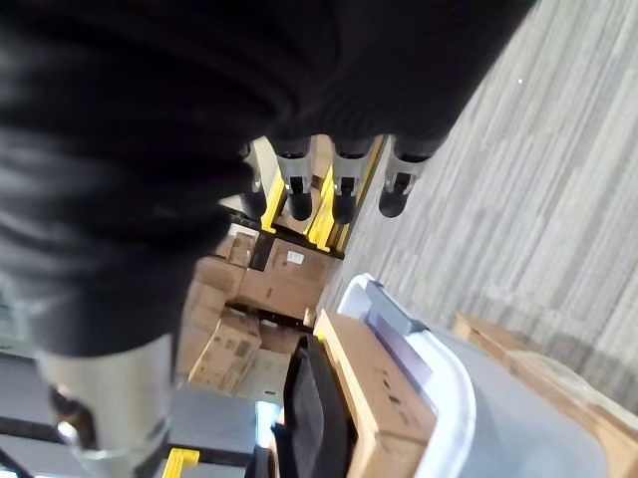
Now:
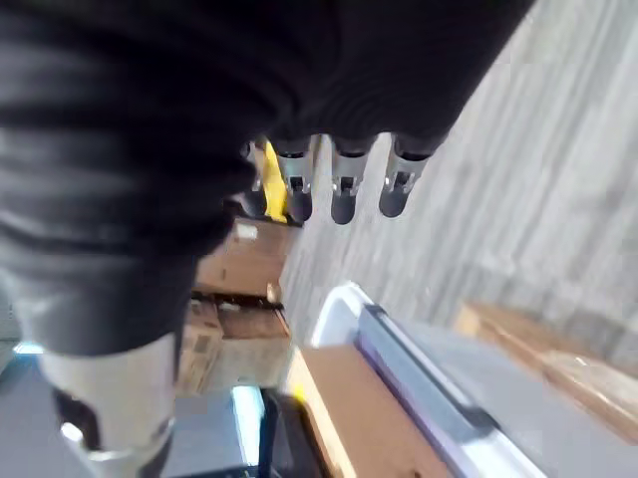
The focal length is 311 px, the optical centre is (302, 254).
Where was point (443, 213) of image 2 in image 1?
[461, 251]
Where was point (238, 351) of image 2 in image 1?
[271, 362]
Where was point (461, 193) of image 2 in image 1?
[477, 236]
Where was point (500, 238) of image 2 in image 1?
[503, 272]
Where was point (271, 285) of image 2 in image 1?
[309, 310]
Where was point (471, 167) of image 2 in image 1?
[486, 216]
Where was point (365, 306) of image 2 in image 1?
[370, 281]
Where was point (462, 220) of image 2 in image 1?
[475, 257]
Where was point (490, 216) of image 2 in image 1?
[498, 255]
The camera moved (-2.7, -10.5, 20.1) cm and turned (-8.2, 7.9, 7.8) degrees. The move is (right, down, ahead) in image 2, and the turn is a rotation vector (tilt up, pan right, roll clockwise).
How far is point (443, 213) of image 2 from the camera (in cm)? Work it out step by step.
In image 1: (461, 251)
Lens distortion: small
Without the rotation = (461, 251) rotated by (8.2, -7.9, -7.8) degrees = (408, 190)
Disparity in x = 408 − 443 = -35 px
Pixels from centre = 408 − 302 = 106 px
Depth = (focal length × move right − pixels from centre × move ahead) ÷ disparity = (311 × (-2.7) − 106 × 20.1) ÷ (-35) = (-839.7 − 2130.6) ÷ (-35) = -2970.3 ÷ (-35) = 84.9 cm
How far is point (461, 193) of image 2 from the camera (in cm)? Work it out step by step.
In image 1: (477, 236)
Lens distortion: small
Without the rotation = (477, 236) rotated by (8.2, -7.9, -7.8) degrees = (421, 173)
Disparity in x = 421 − 461 = -40 px
Pixels from centre = 421 − 302 = 119 px
Depth = (focal length × move right − pixels from centre × move ahead) ÷ disparity = (311 × (-2.7) − 119 × 20.1) ÷ (-40) = (-839.7 − 2391.9) ÷ (-40) = -3231.6 ÷ (-40) = 80.8 cm
